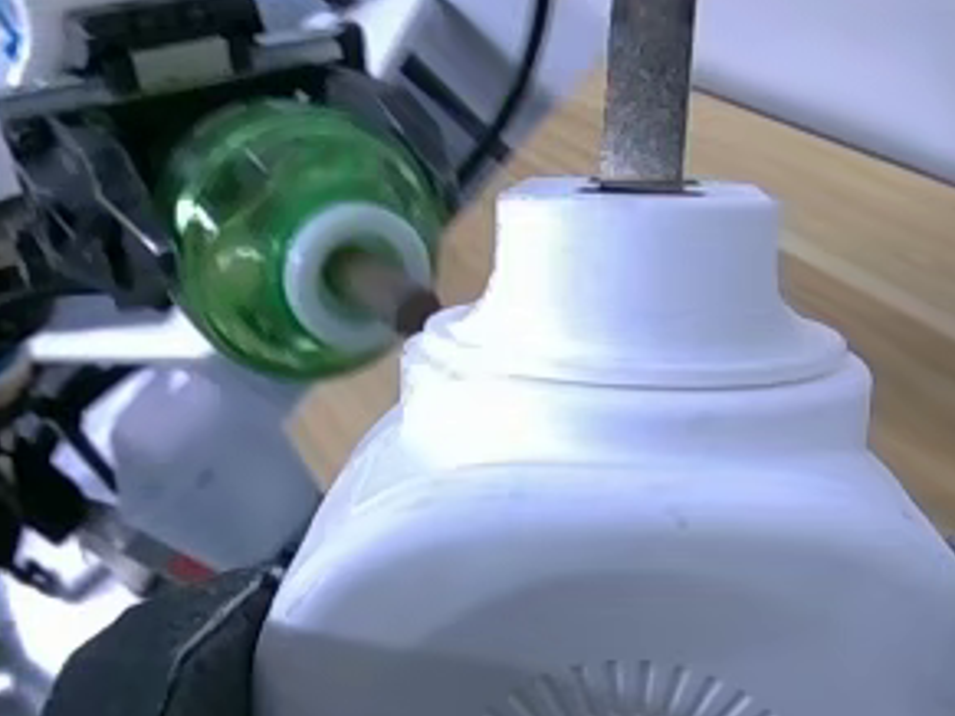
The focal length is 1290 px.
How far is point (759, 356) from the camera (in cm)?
8.7
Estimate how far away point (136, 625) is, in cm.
8.6
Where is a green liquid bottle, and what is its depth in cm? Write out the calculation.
Position in the image: (300, 215)
Opposite edges: (201, 329), (391, 138)
Size in the image = √((391 - 201)² + (329 - 138)²) = 269 px
True size ≈ 4.3 cm
Distance = focal length · true size / size in the image = 1290 · 4.3 / 269 = 20.6 cm
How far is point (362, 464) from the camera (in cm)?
9.7
